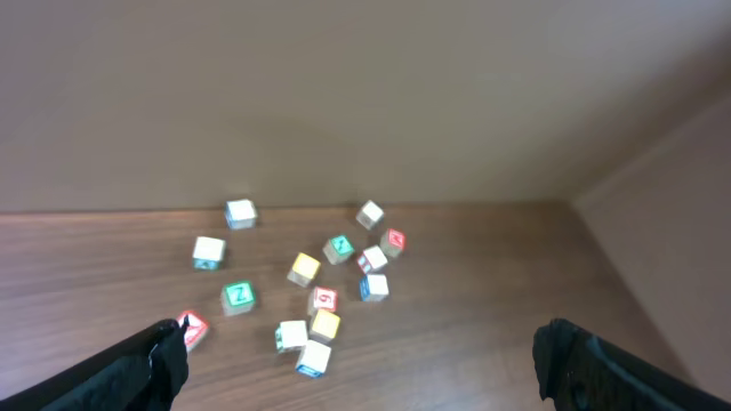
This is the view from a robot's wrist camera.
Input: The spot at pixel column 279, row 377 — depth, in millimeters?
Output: Maybe 440 millimeters.
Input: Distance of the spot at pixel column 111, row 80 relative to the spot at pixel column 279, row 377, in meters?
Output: 0.359 meters
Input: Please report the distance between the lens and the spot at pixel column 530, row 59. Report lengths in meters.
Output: 0.471 meters from the camera.
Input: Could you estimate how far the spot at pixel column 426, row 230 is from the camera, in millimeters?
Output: Depth: 689 millimeters.
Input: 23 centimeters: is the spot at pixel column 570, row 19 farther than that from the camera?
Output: Yes
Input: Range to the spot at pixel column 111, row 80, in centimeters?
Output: 33.0 centimeters or so.
